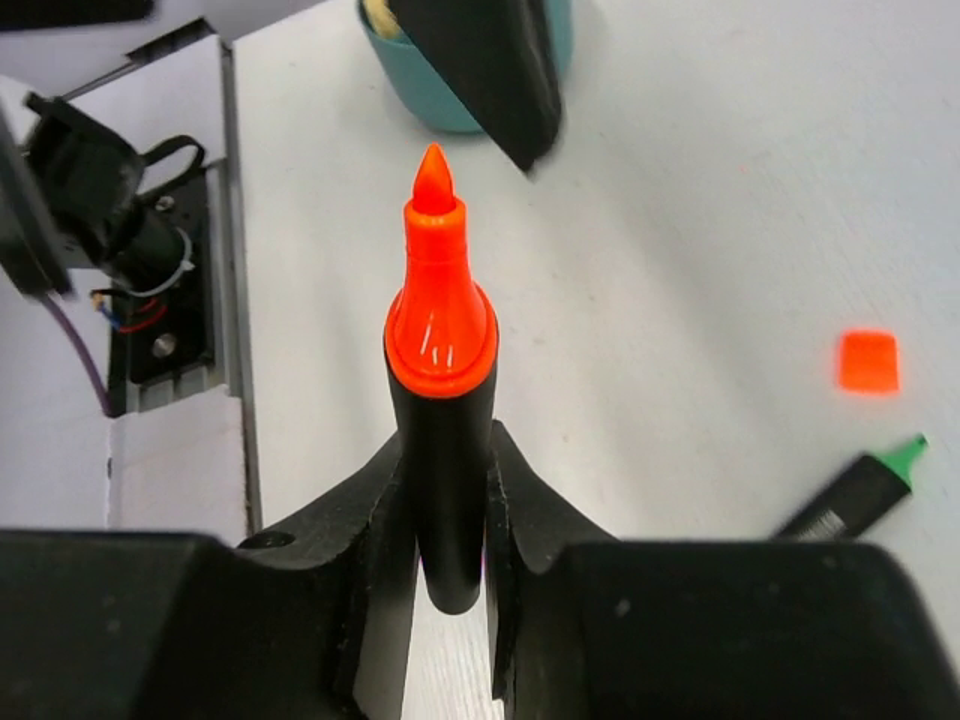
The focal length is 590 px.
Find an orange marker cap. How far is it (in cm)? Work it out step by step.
Pixel: (867, 366)
Edge pixels: (869, 330), (869, 393)
Size in pixels = 393 - 330 = 63 px
Physical size ≈ 3.5 cm
Distance from the camera = focal length × physical size / size in pixels = 590 × 3.5 / 63 = 32.8 cm
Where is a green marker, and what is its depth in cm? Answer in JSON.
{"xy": [875, 480], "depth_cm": 28.3}
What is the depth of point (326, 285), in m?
0.441
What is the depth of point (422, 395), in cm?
8.0
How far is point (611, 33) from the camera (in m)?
0.470
